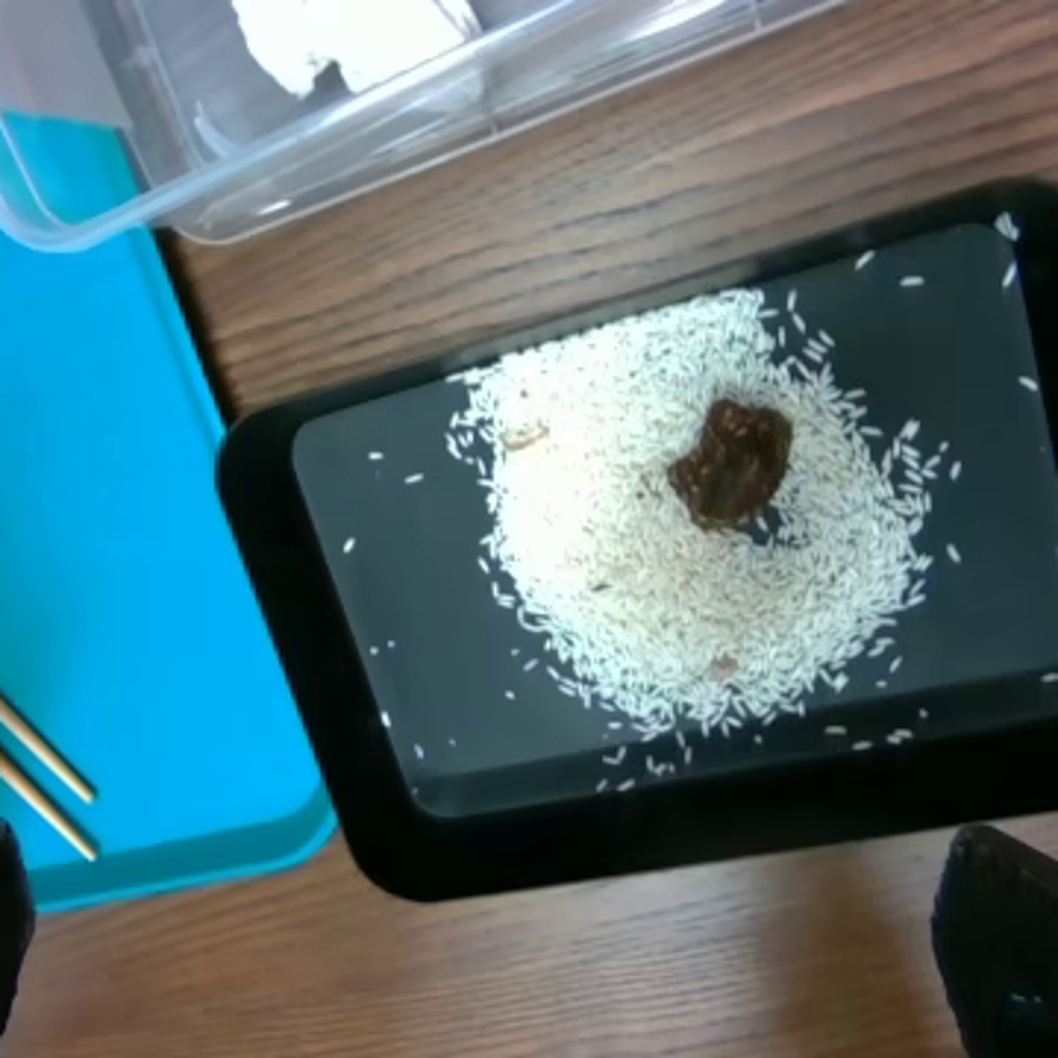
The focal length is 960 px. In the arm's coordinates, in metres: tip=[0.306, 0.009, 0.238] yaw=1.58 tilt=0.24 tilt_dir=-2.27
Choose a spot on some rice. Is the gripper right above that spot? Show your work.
Rice: at (656, 598)
Going straight down, the gripper lands at: (614, 442)
Error right in the image ≈ 0.018 m
Error up in the image ≈ -0.054 m
Image right, in the arm's axes = (cos(yaw), sin(yaw)) = (cos(1.58), sin(1.58)) = (-0.009, 1.000)
Image up, in the arm's axes = (-sin(yaw), cos(yaw)) = (-1.000, -0.009)
Move = error right · image right + error up · image up = 0.018 · (-0.009, 1.000) + (-0.054) · (-1.000, -0.009) = (0.054, 0.018) m
Target = tip + move = (0.306, 0.009) + (0.054, 0.018) = (0.360, 0.027) m
Distance to move = √(0.054² + 0.018²) = 0.057 m
Lined up (within 0.02 m)? 0.057 ≥ 0.02, so no
